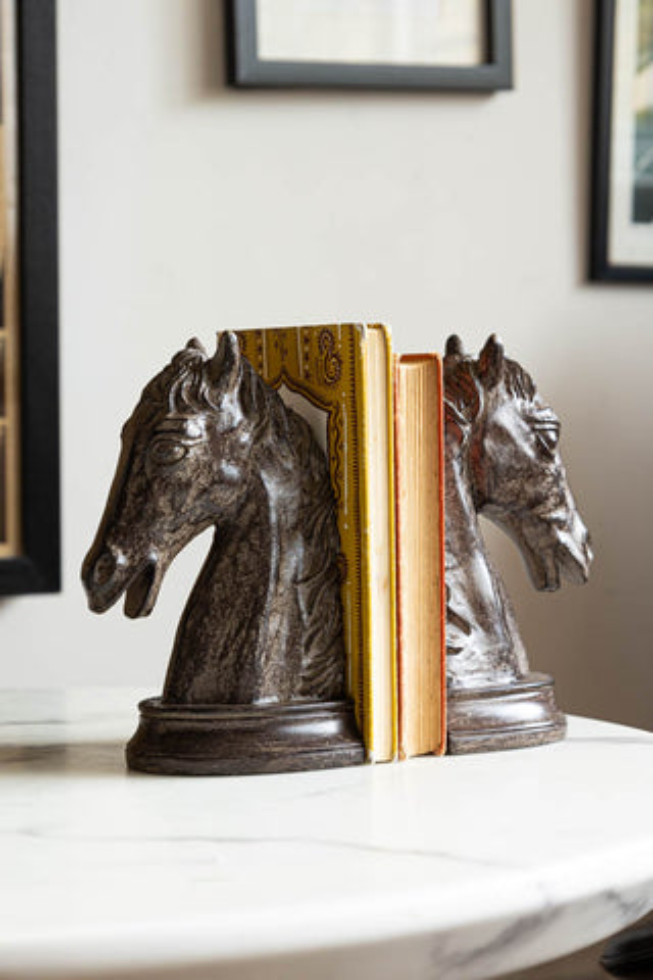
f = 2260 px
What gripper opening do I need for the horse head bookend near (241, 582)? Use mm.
114mm
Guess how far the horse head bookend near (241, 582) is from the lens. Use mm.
1045mm
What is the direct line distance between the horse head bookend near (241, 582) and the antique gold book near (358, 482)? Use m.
0.072m
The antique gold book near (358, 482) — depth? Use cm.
103.1cm
